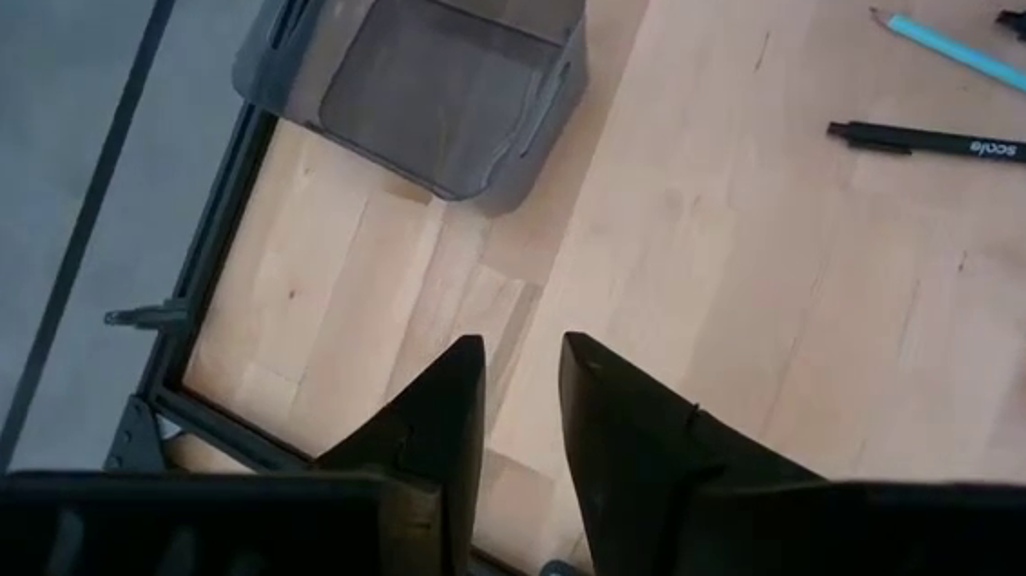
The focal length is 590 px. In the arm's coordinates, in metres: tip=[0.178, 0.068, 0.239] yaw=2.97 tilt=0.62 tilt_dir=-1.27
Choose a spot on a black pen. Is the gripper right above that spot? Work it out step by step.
Black pen: pixel (867, 136)
Going straight down, the gripper lands at: (617, 374)
Error right in the picture ~ 0.138 m
Error up in the picture ~ 0.124 m
Picture right, in the arm's axes = (cos(yaw), sin(yaw)) = (cos(2.97), sin(2.97)) = (-0.985, 0.171)
Picture up, in the arm's axes = (-sin(yaw), cos(yaw)) = (-0.171, -0.985)
Move = error right * picture right + error up * picture up = 0.138 * (-0.985, 0.171) + 0.124 * (-0.171, -0.985) = (-0.157, -0.099) m
Goal = tip + move = (0.178, 0.068) + (-0.157, -0.099) = (0.021, -0.031) m
Distance to move = sqrt((-0.157)**2 + (-0.099)**2) = 0.186 m
Lined up (within 0.02 m)? 0.186 >= 0.02, so no
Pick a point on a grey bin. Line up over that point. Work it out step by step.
Grey bin: pixel (416, 48)
Going straight down, the gripper lands at: (617, 374)
Error right in the picture ~ -0.127 m
Error up in the picture ~ 0.228 m
Picture right, in the arm's axes = (cos(yaw), sin(yaw)) = (cos(2.97), sin(2.97)) = (-0.985, 0.171)
Picture up, in the arm's axes = (-sin(yaw), cos(yaw)) = (-0.171, -0.985)
Move = error right * picture right + error up * picture up = -0.127 * (-0.985, 0.171) + 0.228 * (-0.171, -0.985) = (0.086, -0.246) m
Goal = tip + move = (0.178, 0.068) + (0.086, -0.246) = (0.264, -0.178) m
Distance to move = sqrt(0.086**2 + (-0.246)**2) = 0.261 m
Already lined up (within 0.02 m)? 0.261 >= 0.02, so no
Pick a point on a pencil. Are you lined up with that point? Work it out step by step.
Pencil: pixel (890, 20)
Going straight down, the gripper lands at: (617, 374)
Error right in the picture ~ 0.158 m
Error up in the picture ~ 0.190 m
Picture right, in the arm's axes = (cos(yaw), sin(yaw)) = (cos(2.97), sin(2.97)) = (-0.985, 0.171)
Picture up, in the arm's axes = (-sin(yaw), cos(yaw)) = (-0.171, -0.985)
Move = error right * picture right + error up * picture up = 0.158 * (-0.985, 0.171) + 0.190 * (-0.171, -0.985) = (-0.188, -0.160) m
Goal = tip + move = (0.178, 0.068) + (-0.188, -0.160) = (-0.010, -0.092) m
Distance to move = sqrt((-0.188)**2 + (-0.160)**2) = 0.247 m
Lined up (within 0.02 m)? 0.247 >= 0.02, so no
